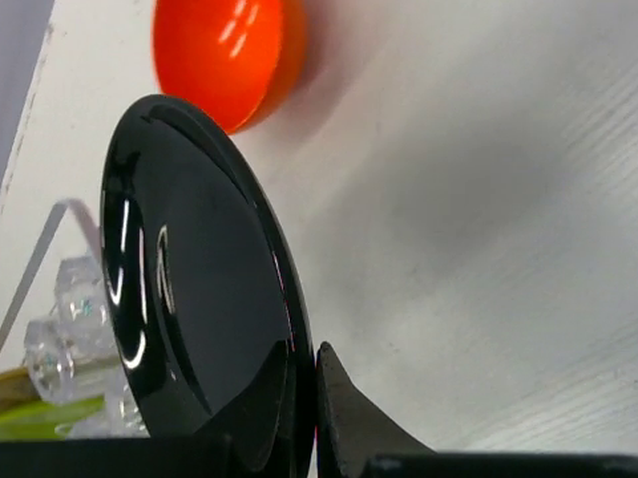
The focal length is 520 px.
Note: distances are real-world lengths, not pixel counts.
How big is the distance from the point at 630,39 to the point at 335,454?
225 millimetres

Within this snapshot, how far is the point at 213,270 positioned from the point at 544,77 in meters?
0.175

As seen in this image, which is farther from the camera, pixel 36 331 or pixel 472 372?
pixel 36 331

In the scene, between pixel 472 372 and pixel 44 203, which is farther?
pixel 44 203

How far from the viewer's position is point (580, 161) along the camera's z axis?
0.776ft

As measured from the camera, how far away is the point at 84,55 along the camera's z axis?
500 mm

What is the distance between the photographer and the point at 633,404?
9.09 inches

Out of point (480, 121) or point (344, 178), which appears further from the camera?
point (344, 178)

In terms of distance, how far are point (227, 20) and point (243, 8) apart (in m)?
0.013

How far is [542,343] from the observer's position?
254mm

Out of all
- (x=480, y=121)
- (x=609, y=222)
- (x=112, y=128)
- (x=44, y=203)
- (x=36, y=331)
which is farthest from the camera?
(x=44, y=203)

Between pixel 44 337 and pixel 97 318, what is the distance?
0.263ft

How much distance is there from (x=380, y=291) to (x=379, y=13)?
0.508ft

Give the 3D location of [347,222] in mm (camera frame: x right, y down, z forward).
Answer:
(17, -10, 322)

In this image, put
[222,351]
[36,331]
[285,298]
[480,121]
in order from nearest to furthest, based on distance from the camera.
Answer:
[285,298], [222,351], [480,121], [36,331]

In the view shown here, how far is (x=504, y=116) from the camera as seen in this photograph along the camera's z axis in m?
0.256

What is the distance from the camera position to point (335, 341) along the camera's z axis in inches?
13.32

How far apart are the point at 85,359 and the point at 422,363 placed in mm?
233

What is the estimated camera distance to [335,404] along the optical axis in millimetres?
96

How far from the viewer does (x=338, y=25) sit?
0.311 m

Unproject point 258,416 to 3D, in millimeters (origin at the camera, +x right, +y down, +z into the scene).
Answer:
(-11, 31, 91)

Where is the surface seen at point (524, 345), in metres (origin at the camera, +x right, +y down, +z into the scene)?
(0.103, 0.054, 0.260)

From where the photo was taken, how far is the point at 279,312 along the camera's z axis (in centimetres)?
14.6
